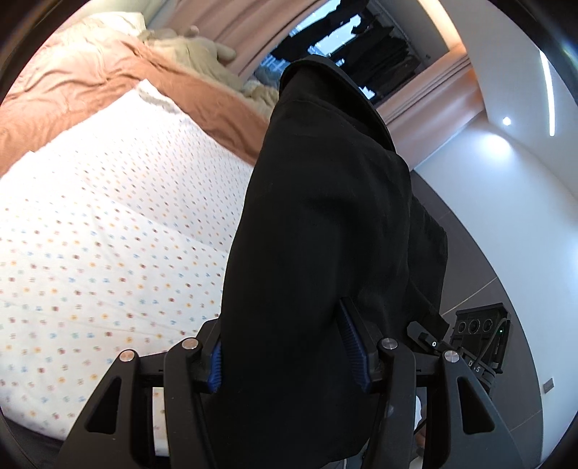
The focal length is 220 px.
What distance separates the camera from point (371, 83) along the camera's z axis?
1.573 metres

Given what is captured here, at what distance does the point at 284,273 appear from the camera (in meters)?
0.090

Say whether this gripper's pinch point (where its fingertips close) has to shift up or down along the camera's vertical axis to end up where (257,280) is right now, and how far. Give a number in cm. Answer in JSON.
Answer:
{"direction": "up", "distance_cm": 2.0}

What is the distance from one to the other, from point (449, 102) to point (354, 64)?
37.66 inches

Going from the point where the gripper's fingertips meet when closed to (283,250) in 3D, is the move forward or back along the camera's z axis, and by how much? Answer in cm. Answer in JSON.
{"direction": "back", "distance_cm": 4.0}

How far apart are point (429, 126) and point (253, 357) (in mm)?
2228

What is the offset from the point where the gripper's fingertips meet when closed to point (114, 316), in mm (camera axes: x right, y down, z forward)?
(-238, 66, 95)

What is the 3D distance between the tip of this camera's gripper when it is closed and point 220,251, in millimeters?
367

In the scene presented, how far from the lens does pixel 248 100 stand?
809 millimetres

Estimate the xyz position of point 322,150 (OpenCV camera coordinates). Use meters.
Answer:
(0.018, -0.048, 0.106)

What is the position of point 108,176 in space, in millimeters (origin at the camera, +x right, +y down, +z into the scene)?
(-361, -136, 326)

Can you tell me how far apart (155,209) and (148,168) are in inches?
5.14

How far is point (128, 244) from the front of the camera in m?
0.303

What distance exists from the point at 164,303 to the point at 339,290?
302mm

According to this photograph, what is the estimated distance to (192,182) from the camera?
1.733 ft

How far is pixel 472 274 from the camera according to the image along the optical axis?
3.946 feet

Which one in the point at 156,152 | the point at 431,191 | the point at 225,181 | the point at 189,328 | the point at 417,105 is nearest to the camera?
the point at 189,328

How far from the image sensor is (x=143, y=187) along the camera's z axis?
39.1 cm

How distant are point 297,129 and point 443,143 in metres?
2.384

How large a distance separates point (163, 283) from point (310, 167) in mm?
324

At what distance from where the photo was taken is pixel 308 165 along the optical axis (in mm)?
102

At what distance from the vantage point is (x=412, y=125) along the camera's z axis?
1.502m

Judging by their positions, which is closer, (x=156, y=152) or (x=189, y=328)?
(x=189, y=328)

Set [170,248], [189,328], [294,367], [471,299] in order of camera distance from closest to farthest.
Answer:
[294,367]
[189,328]
[170,248]
[471,299]

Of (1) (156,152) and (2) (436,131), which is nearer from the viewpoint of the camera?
(1) (156,152)

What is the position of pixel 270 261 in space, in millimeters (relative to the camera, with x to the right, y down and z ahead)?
(-7, 7, 89)

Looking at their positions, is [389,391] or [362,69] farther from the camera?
[362,69]
